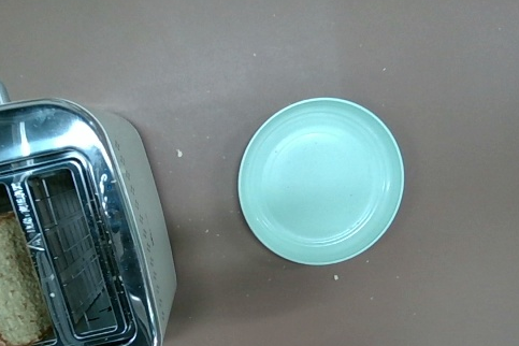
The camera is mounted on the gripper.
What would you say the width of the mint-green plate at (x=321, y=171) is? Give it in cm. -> roughly 19.9 centimetres
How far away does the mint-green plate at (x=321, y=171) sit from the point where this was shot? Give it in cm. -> roughly 51.0 centimetres
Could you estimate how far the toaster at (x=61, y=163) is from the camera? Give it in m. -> roughly 0.318 metres
